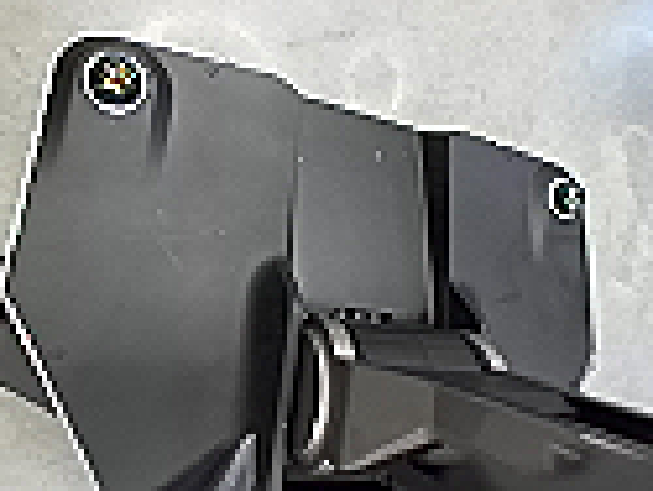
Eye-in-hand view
- Of the two, the spot at (227, 451) and the spot at (404, 425), which is closest to the camera?
- The spot at (227, 451).
- Camera distance of the spot at (23, 96)? No need to be exact.
- 637 mm.
- what is distance of the spot at (237, 295) to the camera
No need to be exact.
- 422 mm.
